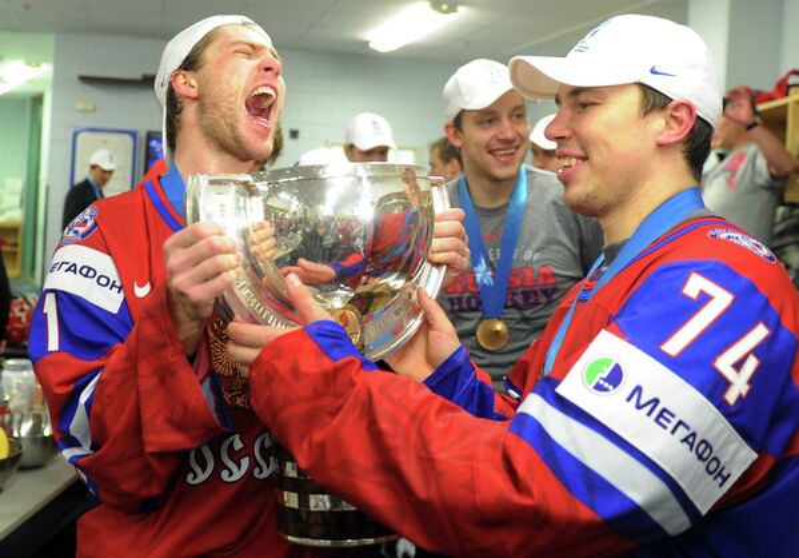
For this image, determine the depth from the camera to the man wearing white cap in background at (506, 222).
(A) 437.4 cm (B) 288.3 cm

B

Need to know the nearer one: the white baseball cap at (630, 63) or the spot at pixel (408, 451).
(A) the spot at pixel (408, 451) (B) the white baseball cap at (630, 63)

A

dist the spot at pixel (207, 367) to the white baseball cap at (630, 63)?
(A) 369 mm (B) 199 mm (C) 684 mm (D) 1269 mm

C

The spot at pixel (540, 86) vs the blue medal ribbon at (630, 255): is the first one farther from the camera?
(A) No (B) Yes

B

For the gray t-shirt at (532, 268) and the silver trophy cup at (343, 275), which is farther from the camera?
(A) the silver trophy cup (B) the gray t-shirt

B

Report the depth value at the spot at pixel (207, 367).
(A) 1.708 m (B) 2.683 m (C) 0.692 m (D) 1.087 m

A

